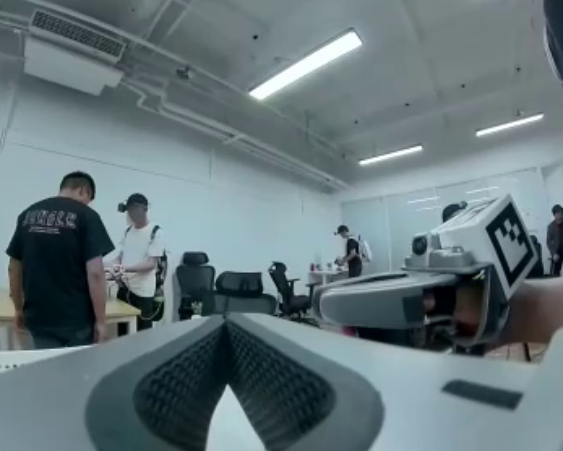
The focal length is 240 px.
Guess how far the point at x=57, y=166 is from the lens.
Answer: about 1.90 meters
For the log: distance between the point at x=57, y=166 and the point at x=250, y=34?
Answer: about 2.82 meters
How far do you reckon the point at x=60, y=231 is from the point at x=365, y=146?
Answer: about 6.39 meters
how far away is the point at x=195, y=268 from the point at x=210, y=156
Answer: about 1.78 meters
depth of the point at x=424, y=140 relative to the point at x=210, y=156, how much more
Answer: about 1.90 meters
